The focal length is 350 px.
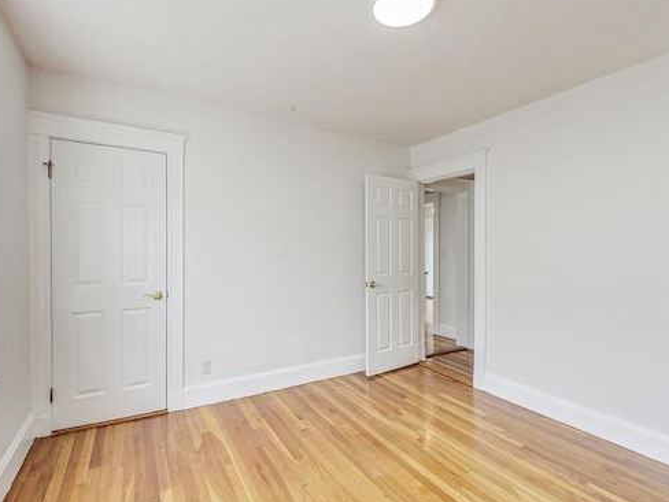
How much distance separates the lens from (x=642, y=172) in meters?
2.27

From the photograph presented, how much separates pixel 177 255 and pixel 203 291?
0.35 metres

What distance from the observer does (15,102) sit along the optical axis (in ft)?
6.70

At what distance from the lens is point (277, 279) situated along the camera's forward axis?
3222 millimetres

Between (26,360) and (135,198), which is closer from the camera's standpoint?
(26,360)

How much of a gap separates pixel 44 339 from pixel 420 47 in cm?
301

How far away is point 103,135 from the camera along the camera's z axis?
250 cm

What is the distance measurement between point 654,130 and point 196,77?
2.99 meters

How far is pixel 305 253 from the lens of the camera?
3.39 meters

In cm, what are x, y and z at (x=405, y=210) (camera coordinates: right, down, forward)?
(77, -44, 387)

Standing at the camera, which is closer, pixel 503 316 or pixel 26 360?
pixel 26 360

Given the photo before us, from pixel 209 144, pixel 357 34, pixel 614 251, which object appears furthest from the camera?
pixel 209 144

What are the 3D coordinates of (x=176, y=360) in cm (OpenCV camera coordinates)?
(-124, 86, 272)

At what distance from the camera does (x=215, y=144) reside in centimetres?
293

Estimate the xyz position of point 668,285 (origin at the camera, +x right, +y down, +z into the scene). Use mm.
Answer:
(2028, 217, 2150)

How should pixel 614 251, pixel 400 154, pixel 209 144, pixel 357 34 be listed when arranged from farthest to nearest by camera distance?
pixel 400 154 > pixel 209 144 > pixel 614 251 > pixel 357 34

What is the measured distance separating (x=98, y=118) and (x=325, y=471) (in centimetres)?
279

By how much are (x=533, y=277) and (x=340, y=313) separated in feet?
5.81

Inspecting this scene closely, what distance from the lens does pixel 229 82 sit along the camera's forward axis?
8.33ft

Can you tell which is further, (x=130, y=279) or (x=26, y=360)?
(x=130, y=279)

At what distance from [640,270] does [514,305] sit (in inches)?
35.4

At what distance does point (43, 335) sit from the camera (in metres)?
2.29

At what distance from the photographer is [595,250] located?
8.16 feet
